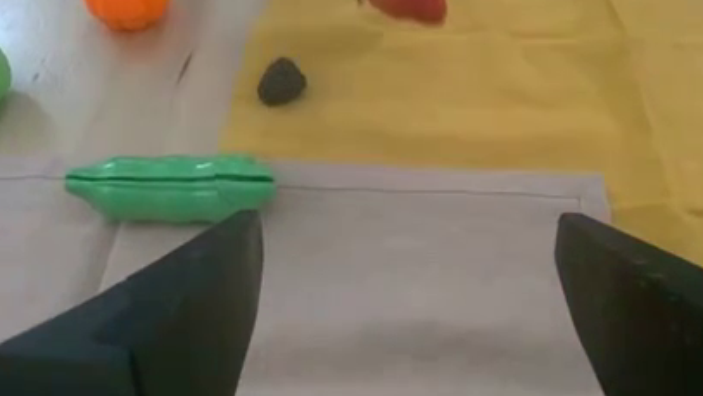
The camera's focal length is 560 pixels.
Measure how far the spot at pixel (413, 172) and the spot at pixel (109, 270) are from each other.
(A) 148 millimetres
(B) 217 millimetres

A

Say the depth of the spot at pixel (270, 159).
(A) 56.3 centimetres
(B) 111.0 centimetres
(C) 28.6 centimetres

C

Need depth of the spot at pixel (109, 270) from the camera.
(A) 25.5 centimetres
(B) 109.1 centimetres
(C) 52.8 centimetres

A

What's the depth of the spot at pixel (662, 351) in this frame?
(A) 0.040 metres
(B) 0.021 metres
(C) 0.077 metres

C

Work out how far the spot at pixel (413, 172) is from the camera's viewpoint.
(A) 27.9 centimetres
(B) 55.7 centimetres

A

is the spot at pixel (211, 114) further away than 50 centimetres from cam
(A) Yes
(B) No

B

